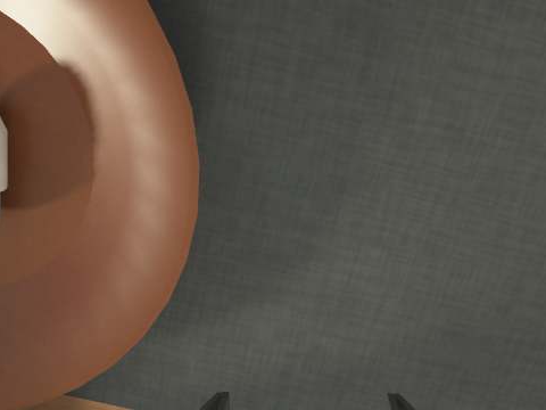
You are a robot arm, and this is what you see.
Could you estimate how far the spot at pixel (246, 328) is from the camera? I need it in cm.
19.5

Distance, the spot at pixel (246, 328) to the spot at pixel (279, 76)? I need it in cm.
9.3

What is the distance between the camera and the spot at pixel (503, 33)? I need it in cm.
15.9

Report the depth value at the spot at pixel (279, 76). I need it in cm.
16.8

is the spot at pixel (334, 15) nearer to camera compared to the spot at pixel (255, 378)
(Y/N)
Y

